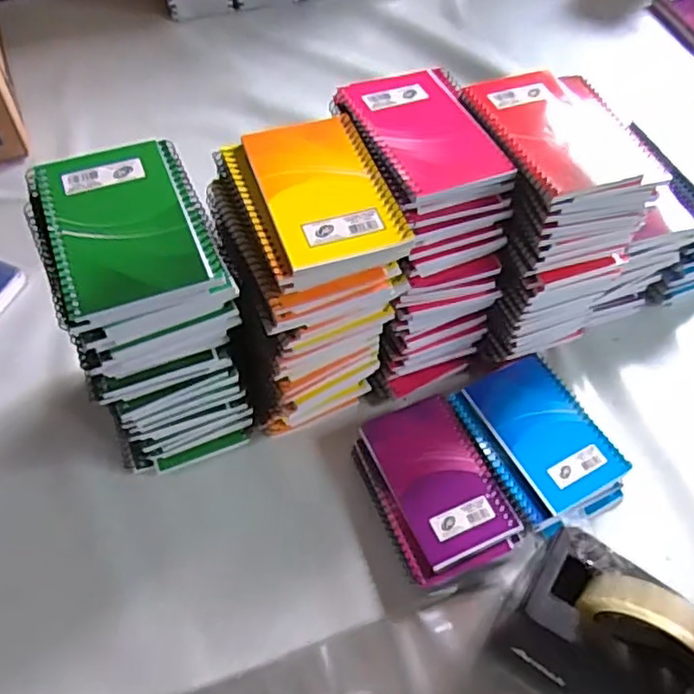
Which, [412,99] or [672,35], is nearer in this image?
[412,99]

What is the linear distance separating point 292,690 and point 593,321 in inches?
16.80

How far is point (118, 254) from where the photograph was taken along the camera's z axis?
0.381 m

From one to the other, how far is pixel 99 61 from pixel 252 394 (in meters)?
0.597

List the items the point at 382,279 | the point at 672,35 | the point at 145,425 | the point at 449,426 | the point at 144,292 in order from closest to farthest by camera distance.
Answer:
the point at 144,292, the point at 382,279, the point at 145,425, the point at 449,426, the point at 672,35

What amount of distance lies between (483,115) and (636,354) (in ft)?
1.032

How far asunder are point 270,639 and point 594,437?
1.024 ft

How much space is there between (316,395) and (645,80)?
0.746m

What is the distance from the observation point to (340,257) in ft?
1.323

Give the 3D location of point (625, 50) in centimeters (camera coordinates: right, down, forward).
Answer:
(41.4, -44.1, 95.7)

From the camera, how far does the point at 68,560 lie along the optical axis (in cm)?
50.2

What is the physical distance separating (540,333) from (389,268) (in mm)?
210

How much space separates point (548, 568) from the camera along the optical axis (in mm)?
425

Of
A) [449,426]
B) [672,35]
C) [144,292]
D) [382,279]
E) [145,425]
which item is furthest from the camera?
[672,35]

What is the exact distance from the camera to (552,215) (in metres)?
0.459

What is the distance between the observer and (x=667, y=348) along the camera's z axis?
67.6cm

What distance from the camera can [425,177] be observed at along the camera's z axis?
447mm

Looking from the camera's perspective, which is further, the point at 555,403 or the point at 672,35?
the point at 672,35

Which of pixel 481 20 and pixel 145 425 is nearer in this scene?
pixel 145 425

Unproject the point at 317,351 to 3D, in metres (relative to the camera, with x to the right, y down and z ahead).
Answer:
(-0.022, 0.004, 0.478)

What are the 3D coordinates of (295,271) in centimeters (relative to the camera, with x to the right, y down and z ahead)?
(-3.2, -4.6, 39.4)

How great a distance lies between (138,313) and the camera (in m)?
0.373

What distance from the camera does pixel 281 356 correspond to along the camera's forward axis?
466 mm
